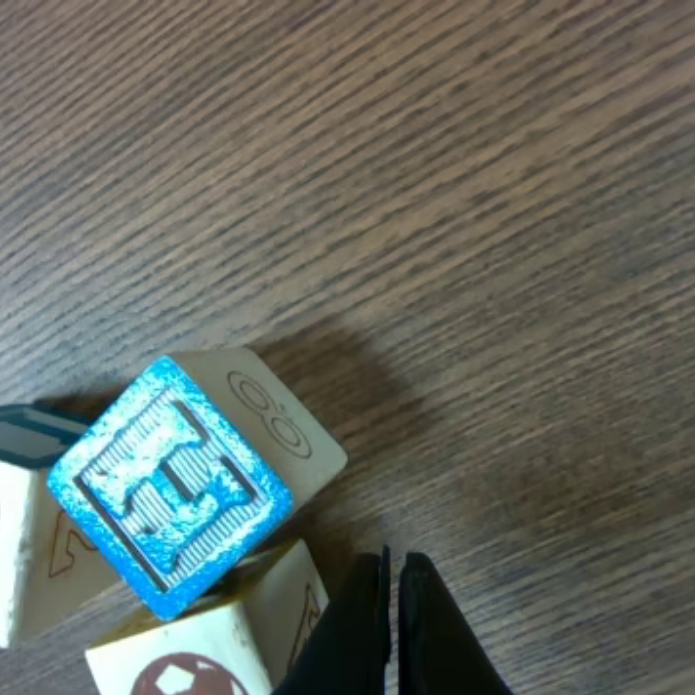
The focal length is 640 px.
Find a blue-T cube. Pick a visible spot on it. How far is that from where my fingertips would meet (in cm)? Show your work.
Where the fingertips would meet: at (390, 583), depth ≈ 9.5 cm
Blue-T cube: at (161, 481), depth ≈ 9.3 cm
Forward = object depth - fingertip depth = 9.3 - 9.5 = -0.2 cm
Right of the fingertips ≈ -3.4 cm
Down from the fingertips ≈ -1.6 cm
Total distance = √(forward² + right² + down²) = √((-0.2)² + (-3.4)² + (-1.6)²) = 3.8 cm
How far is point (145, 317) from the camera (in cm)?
12.5
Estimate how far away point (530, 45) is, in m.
0.11
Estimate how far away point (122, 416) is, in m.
0.09
